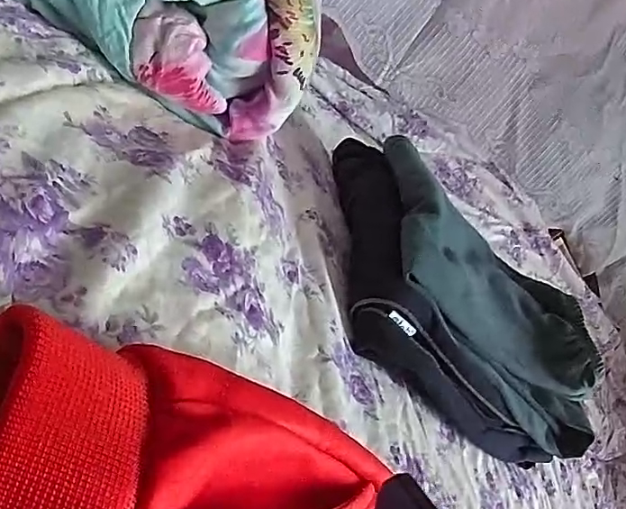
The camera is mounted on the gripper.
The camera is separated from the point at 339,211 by 43.0 cm.
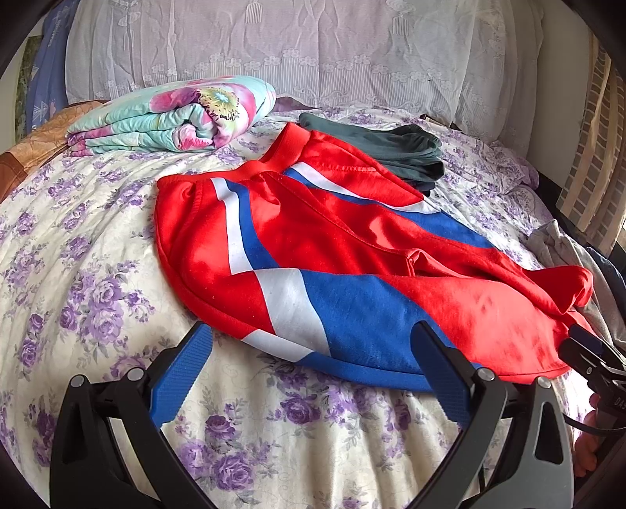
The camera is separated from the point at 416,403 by 11.4 cm.
